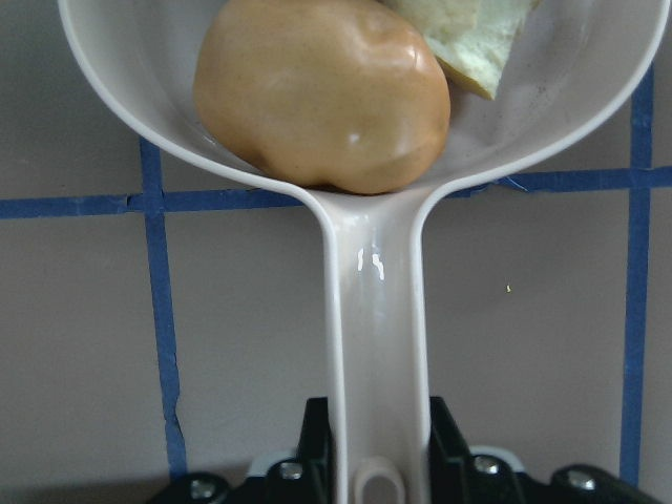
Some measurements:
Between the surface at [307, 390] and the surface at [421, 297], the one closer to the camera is the surface at [421, 297].
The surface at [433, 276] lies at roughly 24.5 cm from the camera.
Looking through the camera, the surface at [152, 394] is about 25.9 cm away.
